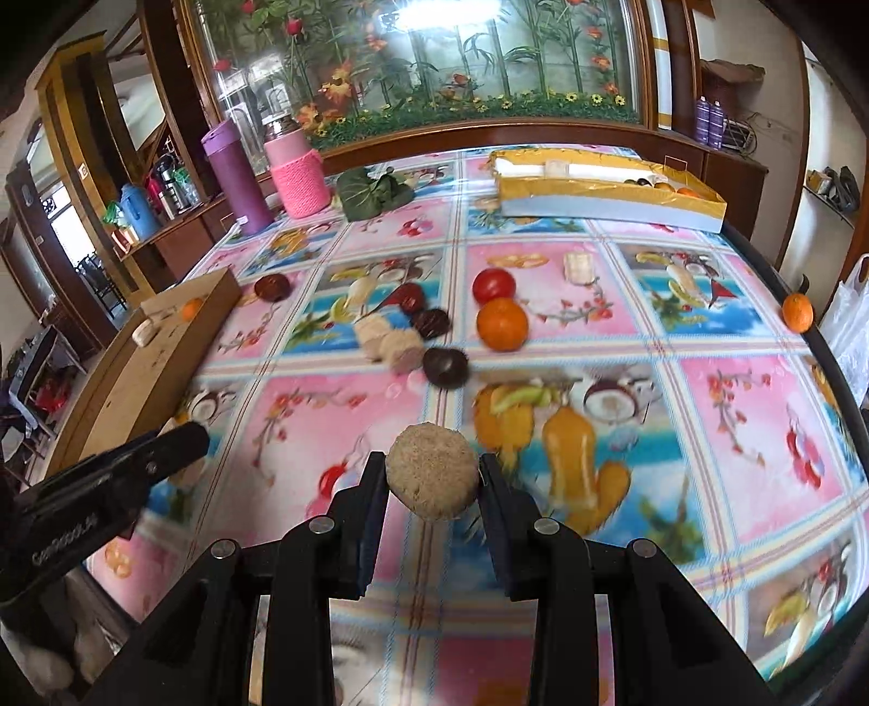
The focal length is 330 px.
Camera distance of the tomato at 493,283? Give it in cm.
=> That's 21.9 cm.
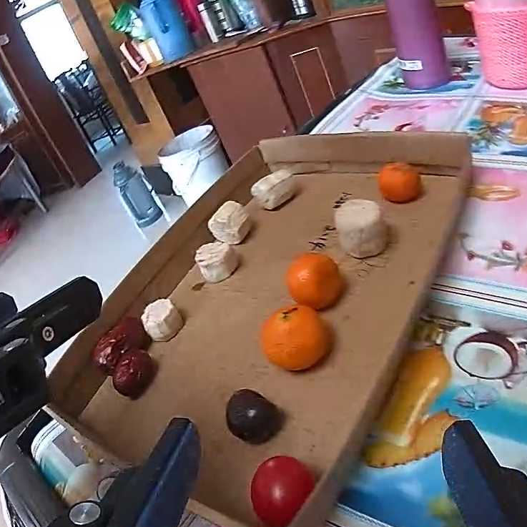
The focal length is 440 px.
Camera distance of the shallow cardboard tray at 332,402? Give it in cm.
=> That's 21.9 cm.
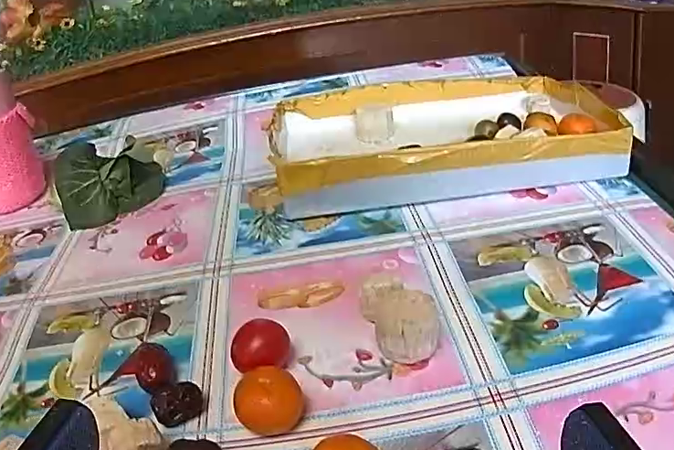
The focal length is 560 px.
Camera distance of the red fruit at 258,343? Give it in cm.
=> That's 28.1 cm.
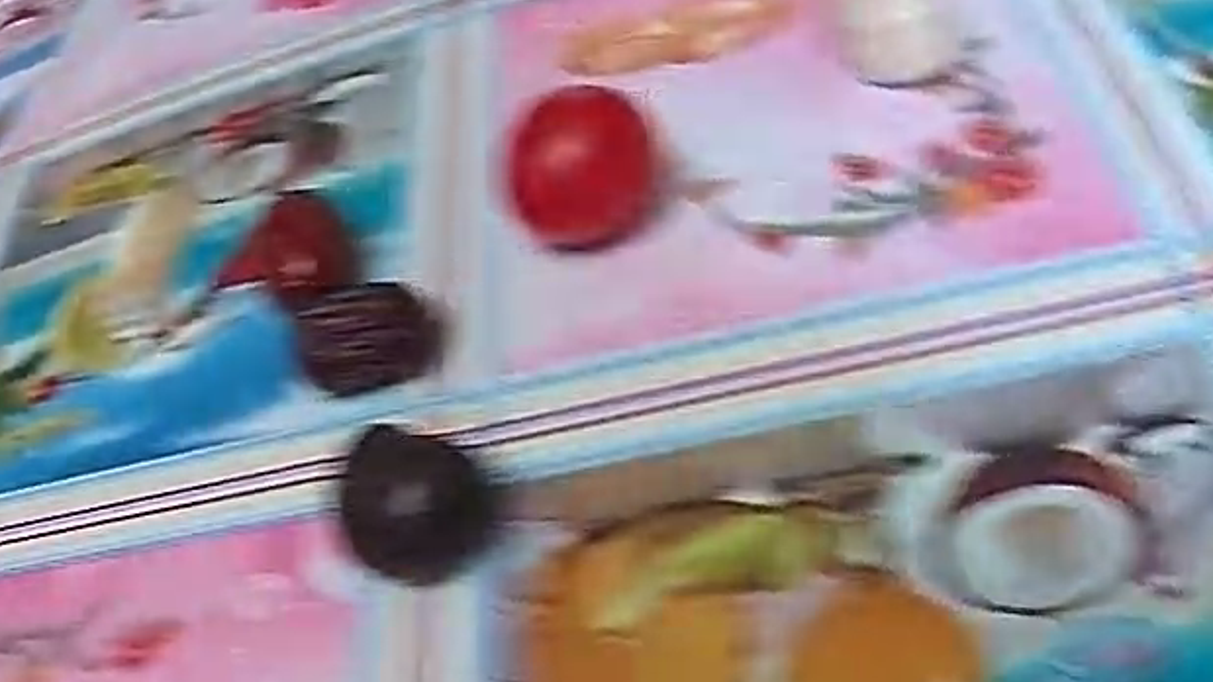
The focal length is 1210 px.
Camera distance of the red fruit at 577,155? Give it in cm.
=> That's 21.8 cm.
